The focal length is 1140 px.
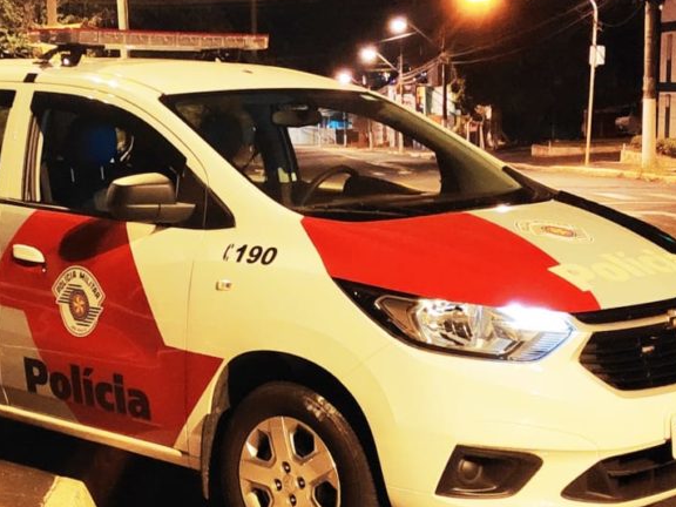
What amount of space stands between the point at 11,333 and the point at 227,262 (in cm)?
121

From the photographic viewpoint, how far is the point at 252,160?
458 centimetres

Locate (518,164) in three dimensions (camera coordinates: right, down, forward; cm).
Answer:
(684, -337, 4381)

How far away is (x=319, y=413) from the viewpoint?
3754mm

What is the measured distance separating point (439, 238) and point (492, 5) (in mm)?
54034

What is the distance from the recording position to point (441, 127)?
5.47 metres

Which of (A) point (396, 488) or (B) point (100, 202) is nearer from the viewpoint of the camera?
(A) point (396, 488)

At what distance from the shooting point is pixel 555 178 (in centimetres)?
3156

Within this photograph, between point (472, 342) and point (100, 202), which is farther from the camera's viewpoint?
point (100, 202)

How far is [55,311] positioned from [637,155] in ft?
113

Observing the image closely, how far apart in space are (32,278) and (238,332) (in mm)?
1110

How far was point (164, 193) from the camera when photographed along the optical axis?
4.13 meters

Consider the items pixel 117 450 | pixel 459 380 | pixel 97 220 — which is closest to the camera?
pixel 459 380

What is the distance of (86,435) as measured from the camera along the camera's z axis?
456cm

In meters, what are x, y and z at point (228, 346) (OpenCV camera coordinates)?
(-0.38, 0.33, 3.97)

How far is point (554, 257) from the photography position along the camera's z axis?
3.87m

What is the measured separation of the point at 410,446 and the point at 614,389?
2.21ft

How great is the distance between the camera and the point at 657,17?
3240 cm

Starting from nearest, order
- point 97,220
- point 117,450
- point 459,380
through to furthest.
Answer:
point 459,380 → point 97,220 → point 117,450

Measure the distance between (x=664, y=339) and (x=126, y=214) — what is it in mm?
1939

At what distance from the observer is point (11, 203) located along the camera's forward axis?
15.6 feet

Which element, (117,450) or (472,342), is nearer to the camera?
(472,342)

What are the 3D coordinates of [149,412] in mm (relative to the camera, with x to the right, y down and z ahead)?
(-711, 600, 4271)
